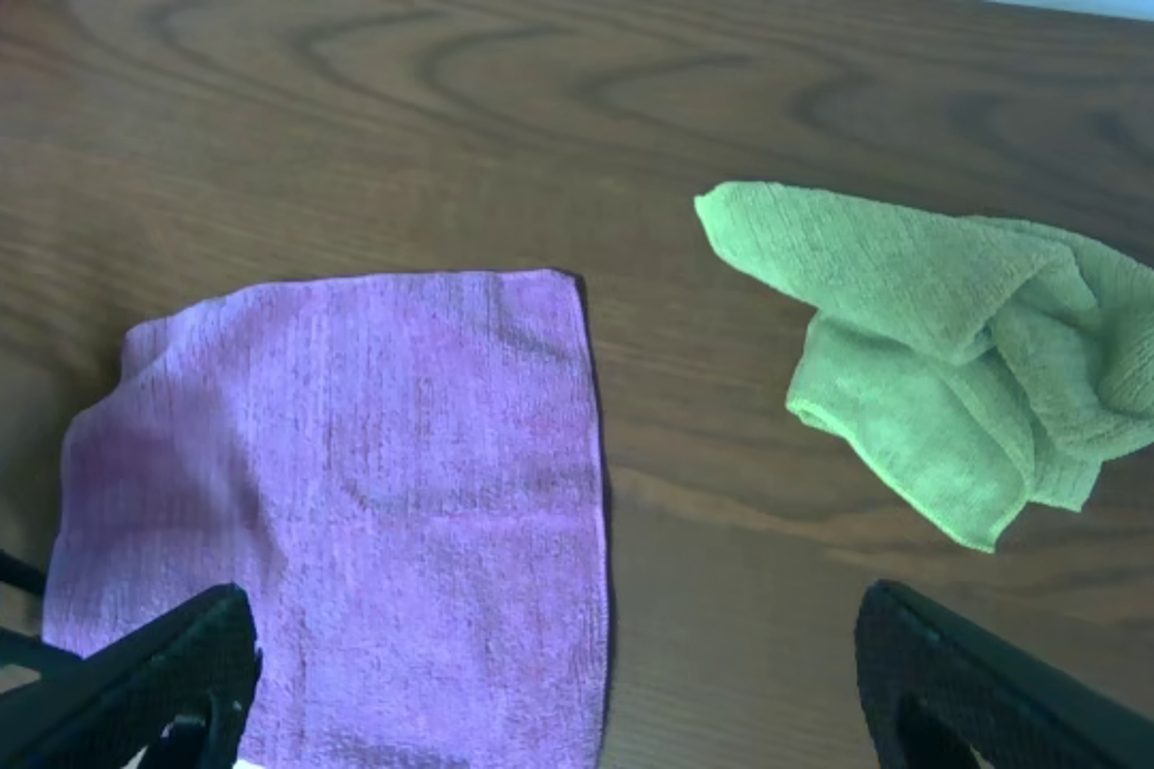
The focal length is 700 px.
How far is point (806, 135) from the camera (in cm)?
41.5
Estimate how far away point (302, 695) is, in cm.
36.9
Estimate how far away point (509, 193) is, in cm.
42.6
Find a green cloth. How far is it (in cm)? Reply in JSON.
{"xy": [1014, 355], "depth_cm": 33.3}
